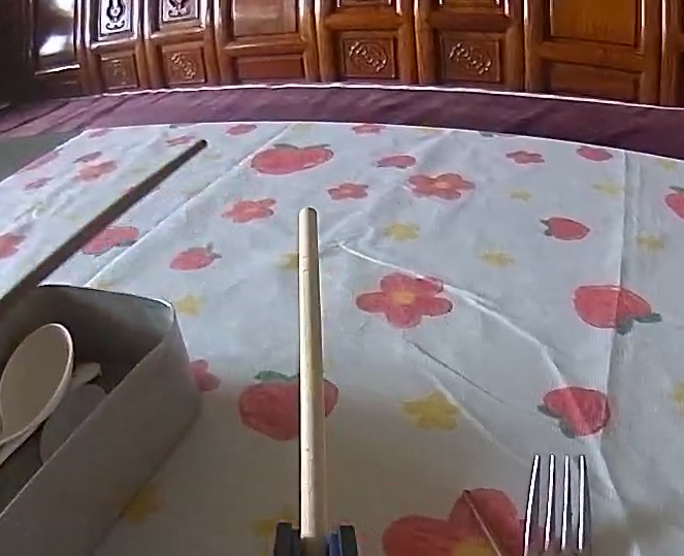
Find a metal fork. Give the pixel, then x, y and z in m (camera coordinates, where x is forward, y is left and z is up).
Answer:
(557, 530), at (0.227, -0.087, -0.097)

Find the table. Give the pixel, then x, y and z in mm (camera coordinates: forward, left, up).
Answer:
[679, 334], at (329, -194, -26)

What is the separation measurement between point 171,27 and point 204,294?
1297 millimetres

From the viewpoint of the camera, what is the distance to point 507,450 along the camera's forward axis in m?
0.271

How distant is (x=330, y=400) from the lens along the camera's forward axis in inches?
12.22

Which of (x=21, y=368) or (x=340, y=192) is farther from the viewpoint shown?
(x=340, y=192)

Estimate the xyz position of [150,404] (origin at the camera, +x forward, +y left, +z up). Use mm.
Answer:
(268, 85, -55)

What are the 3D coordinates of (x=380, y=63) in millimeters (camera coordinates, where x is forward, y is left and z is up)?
(1297, -83, 458)

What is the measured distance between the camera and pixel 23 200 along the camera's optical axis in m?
0.635

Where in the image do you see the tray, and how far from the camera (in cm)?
[70, 520], 22.4 cm

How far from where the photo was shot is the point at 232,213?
0.514 metres

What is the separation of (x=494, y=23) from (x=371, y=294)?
0.979 meters

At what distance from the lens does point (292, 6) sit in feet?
4.377

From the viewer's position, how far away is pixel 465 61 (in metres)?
1.220

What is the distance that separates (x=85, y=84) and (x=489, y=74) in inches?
43.55

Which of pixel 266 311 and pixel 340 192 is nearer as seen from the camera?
pixel 266 311

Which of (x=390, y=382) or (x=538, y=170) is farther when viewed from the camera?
(x=538, y=170)

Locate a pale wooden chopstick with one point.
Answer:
(310, 355)

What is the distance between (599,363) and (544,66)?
99.4 cm

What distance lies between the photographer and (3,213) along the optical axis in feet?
2.005

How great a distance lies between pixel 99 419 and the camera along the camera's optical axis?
9.37 inches
